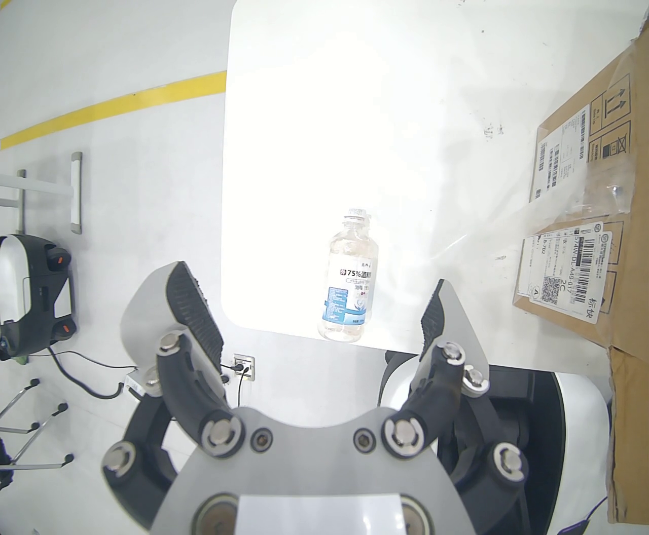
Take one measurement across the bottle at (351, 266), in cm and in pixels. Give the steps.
True size ≈ 17.8 cm
Edge pixels: (341, 341), (359, 209)
Size in pixels = √((359 − 341)² + (341 − 209)²) = 133 px
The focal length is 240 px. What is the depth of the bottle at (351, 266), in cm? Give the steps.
Distance = focal length × true size ÷ size in pixels = 240 × 17.8 ÷ 133 = 32.1 cm
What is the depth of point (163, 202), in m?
1.184
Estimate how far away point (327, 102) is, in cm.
36.0
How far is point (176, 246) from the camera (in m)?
1.183
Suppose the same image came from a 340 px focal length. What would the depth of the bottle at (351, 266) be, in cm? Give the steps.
Distance = focal length × true size ÷ size in pixels = 340 × 17.8 ÷ 133 = 45.5 cm
